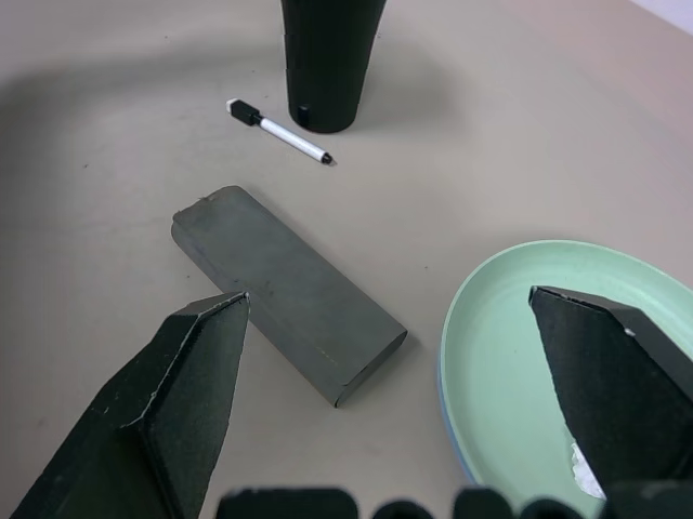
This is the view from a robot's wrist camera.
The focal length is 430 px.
Question: distance camera the light blue plate at (446, 402)
[centimeters]
Answer: Approx. 19.8 cm

Question: The spot at pixel (645, 255) is how far from the camera? [centimeters]
Answer: Approx. 29.8 cm

Question: Looking at this photo, what's the depth of the spot at pixel (264, 273)? [centimeters]
Answer: Approx. 23.6 cm

Question: How far from the camera would you say the spot at pixel (544, 85) is? [centimeters]
Answer: Approx. 41.4 cm

Question: Can you tell how far the spot at pixel (321, 149) is from the camera? [centimeters]
Answer: Approx. 31.7 cm

